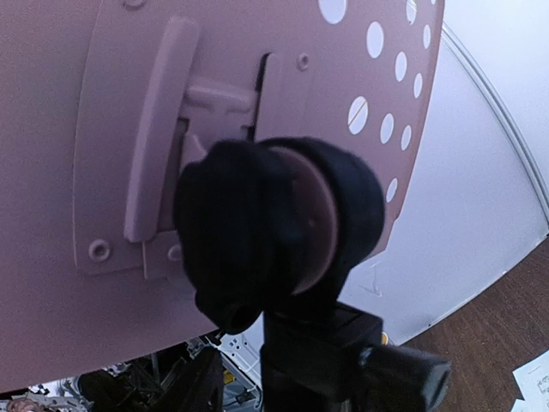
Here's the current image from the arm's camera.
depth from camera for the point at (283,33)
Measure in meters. Somewhere near 0.089 m.
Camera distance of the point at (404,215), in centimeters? Its depth is about 64.2 cm.
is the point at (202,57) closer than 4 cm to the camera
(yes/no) no
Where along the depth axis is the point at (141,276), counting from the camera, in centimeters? The depth is 8.2 cm.
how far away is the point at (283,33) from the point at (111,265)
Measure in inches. That's roughly 3.7 in.
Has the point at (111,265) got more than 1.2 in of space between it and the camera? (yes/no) yes
